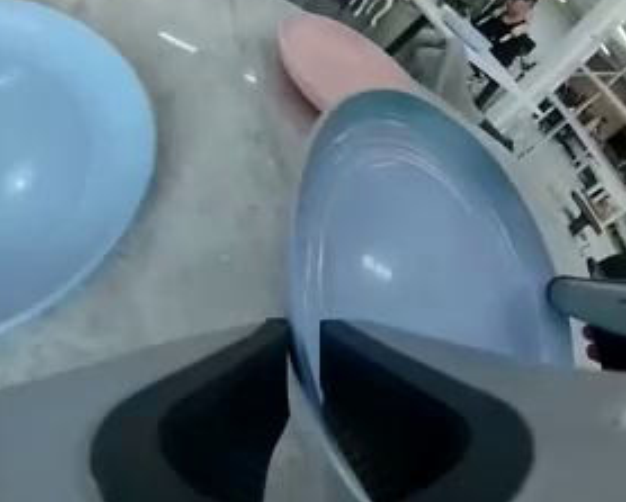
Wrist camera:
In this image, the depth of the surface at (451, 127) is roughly 0.185 m.
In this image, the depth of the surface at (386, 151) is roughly 0.170 m.
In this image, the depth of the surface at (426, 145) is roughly 0.185 m.
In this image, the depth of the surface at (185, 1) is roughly 0.319 m.
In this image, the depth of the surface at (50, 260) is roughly 0.156 m.
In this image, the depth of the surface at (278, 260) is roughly 0.249 m.
